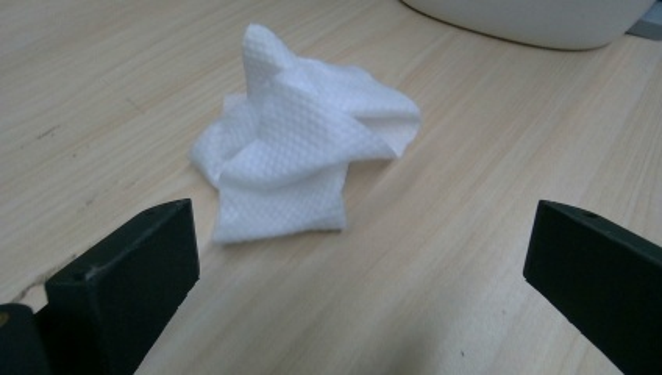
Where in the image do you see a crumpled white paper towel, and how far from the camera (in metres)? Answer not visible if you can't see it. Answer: 292,141, 0.145m
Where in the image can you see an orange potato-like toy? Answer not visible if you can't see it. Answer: not visible
